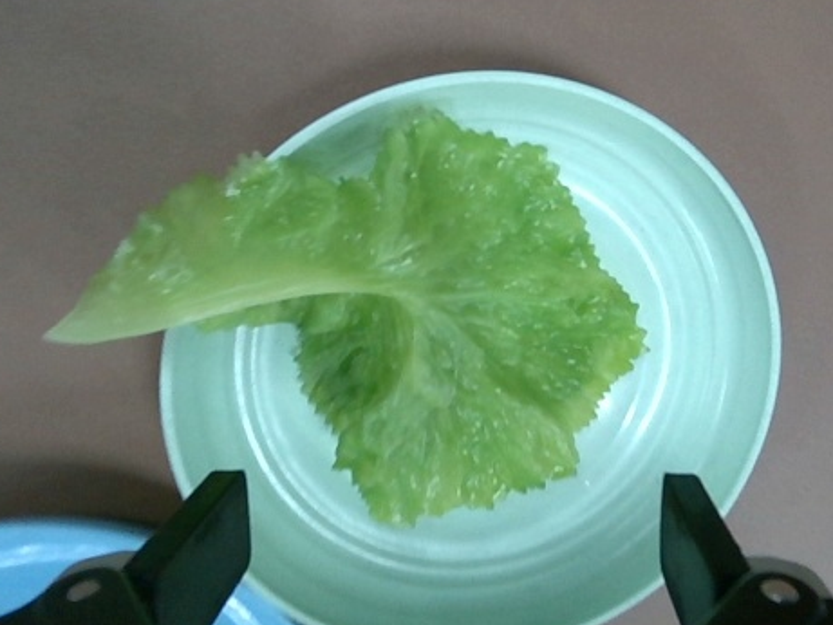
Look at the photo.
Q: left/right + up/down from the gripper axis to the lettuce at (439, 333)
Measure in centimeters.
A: Shift 0.8 cm left and 3.1 cm up.
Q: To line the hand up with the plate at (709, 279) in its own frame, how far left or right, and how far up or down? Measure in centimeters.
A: It's 8.2 cm right and 4.5 cm up in the gripper's frame.
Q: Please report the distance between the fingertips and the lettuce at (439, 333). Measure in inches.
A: The lettuce at (439, 333) is 2.6 in away.
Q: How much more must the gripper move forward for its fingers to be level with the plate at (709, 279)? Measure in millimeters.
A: Around 80 mm to go.
